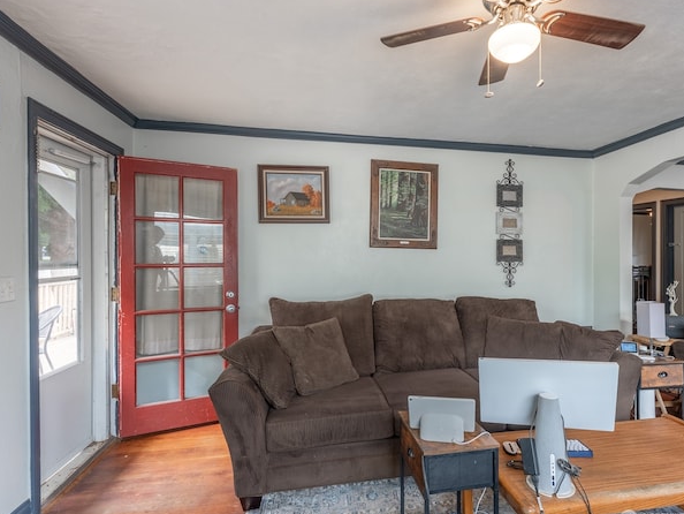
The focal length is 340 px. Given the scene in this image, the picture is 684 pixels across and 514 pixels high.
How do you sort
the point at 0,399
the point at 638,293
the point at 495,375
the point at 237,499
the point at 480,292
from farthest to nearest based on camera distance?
1. the point at 638,293
2. the point at 480,292
3. the point at 237,499
4. the point at 0,399
5. the point at 495,375

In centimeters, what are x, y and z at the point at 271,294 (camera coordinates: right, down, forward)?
(-62, 33, 301)

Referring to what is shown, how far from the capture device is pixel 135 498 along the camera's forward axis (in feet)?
6.13

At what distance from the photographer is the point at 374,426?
1.87 m

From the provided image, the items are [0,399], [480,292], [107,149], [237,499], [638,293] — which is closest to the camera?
[0,399]

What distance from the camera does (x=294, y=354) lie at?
2138 millimetres

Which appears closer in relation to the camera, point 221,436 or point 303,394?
point 303,394

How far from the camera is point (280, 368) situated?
6.63 ft

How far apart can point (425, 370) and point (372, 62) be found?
206cm

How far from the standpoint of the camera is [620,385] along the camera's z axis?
6.62 feet

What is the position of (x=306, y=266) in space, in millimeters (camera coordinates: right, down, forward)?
(-315, 91, 3075)

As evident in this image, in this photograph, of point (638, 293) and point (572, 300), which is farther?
point (638, 293)

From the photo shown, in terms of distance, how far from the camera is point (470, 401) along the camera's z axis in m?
1.40

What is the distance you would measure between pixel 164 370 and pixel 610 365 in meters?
2.77

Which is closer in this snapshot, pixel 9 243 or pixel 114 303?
pixel 9 243

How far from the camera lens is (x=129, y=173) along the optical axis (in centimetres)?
251

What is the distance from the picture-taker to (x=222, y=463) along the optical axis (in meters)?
2.19

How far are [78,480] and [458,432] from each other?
2.26 metres

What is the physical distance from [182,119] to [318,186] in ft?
3.97

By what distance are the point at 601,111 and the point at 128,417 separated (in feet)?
13.7

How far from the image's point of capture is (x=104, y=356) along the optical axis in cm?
248

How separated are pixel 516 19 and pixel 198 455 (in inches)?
116

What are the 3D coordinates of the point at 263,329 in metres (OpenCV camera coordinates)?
(-0.58, 0.53, 2.51)
